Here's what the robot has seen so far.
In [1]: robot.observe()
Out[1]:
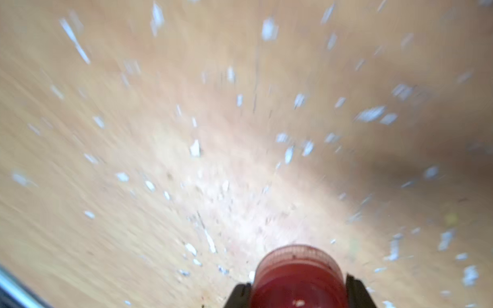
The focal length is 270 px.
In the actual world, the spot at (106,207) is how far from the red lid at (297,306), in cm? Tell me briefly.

Best guess: 16.1 cm.

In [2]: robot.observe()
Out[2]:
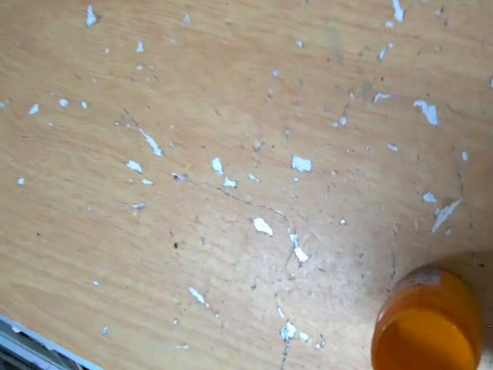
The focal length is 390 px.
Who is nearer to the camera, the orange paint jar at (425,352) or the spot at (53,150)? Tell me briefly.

The nearer one is the orange paint jar at (425,352).

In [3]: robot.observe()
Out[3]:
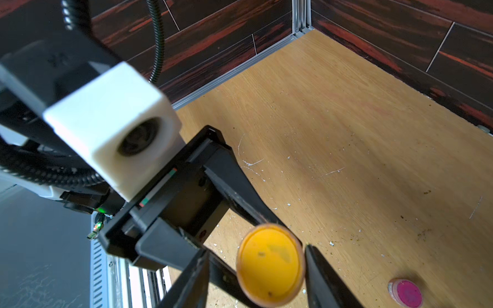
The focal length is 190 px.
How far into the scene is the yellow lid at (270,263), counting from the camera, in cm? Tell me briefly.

That's 9.1 cm.

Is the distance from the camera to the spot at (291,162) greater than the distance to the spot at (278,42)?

no

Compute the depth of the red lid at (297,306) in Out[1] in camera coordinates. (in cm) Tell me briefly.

Roughly 7.8 cm.

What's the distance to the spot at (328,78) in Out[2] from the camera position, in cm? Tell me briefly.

14.0 cm from the camera.

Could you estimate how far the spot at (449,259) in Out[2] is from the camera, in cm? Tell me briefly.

Its depth is about 12.1 cm.

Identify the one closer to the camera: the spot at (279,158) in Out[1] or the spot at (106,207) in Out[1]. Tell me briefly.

The spot at (279,158) in Out[1], I think.

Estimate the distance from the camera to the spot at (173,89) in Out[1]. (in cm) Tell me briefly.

Its depth is about 17.4 cm.

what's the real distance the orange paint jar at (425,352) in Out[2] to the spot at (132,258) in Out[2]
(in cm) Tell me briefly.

That's roughly 14.1 cm.

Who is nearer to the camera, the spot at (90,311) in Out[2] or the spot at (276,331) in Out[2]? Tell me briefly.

The spot at (276,331) in Out[2] is nearer the lens.

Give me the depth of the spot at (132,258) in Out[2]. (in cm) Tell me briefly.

Approximately 19.7 cm.

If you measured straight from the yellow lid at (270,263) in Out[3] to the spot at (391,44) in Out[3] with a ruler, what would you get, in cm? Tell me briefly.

Just about 59.1 cm.

